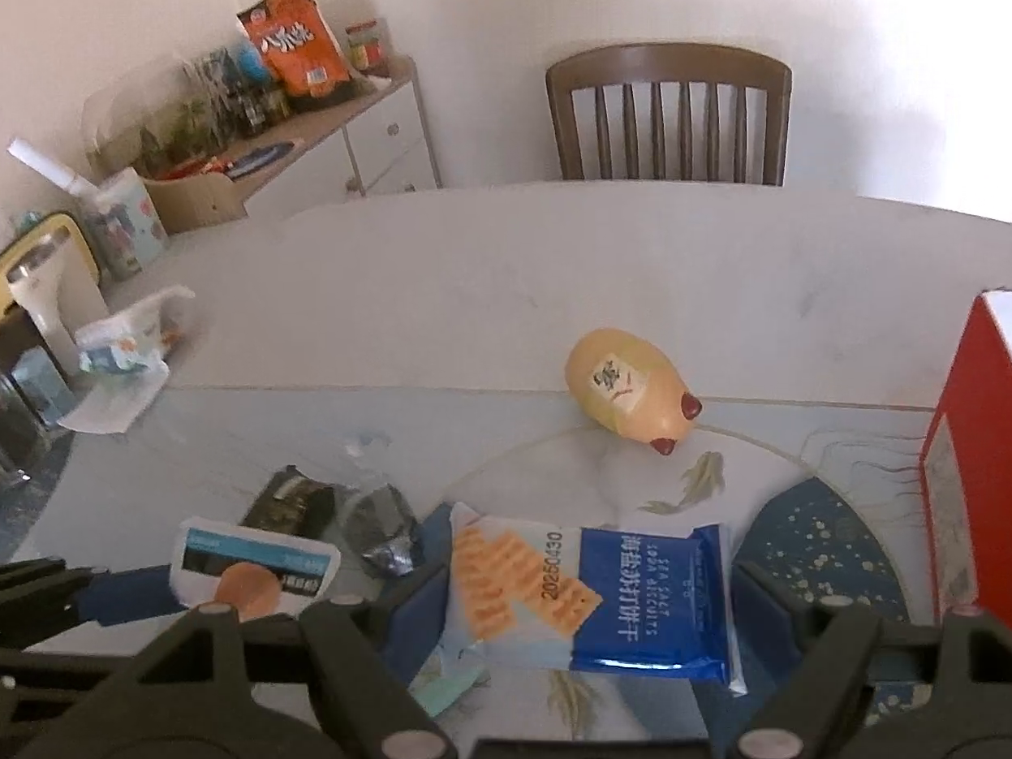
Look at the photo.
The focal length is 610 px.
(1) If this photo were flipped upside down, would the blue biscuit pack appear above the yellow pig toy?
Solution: yes
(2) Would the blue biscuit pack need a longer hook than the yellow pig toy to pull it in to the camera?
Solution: no
